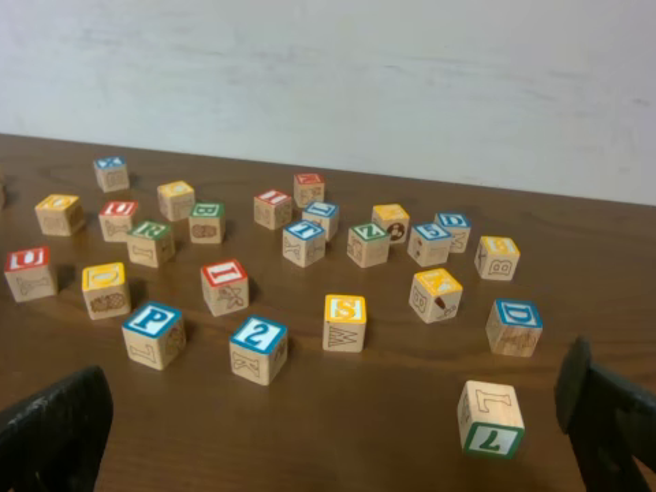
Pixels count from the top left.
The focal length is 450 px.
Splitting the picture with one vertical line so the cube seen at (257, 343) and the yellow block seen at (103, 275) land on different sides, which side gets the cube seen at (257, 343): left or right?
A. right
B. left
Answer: A
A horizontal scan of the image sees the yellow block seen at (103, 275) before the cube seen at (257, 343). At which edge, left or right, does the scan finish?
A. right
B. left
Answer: A
